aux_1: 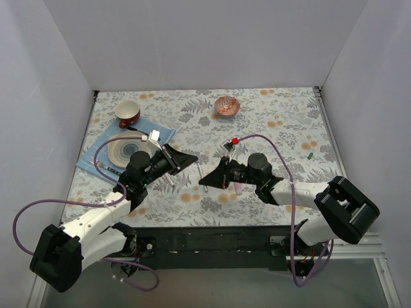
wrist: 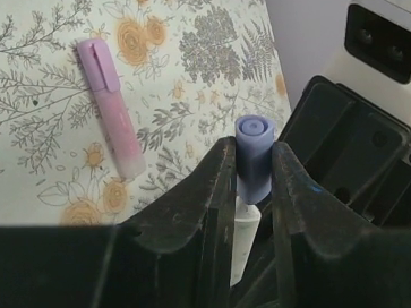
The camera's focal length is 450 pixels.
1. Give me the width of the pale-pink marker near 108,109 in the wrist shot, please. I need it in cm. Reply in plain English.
For the pale-pink marker near 108,109 in the wrist shot, the width is 2.1 centimeters.
